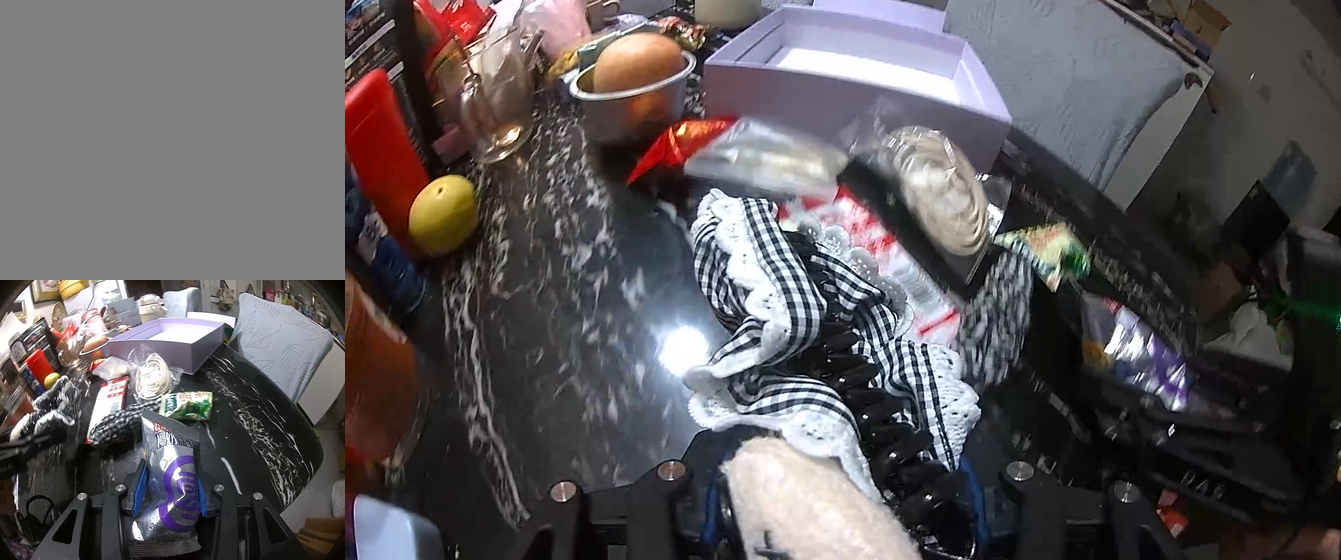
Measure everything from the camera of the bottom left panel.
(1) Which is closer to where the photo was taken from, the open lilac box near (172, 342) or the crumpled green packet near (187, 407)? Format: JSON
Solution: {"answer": "crumpled green packet"}
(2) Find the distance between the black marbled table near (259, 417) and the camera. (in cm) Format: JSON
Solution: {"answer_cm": 15.1}
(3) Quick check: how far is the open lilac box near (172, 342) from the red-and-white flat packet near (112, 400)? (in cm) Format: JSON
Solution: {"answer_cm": 13.0}
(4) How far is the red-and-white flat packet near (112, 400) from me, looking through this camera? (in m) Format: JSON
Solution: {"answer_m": 0.187}
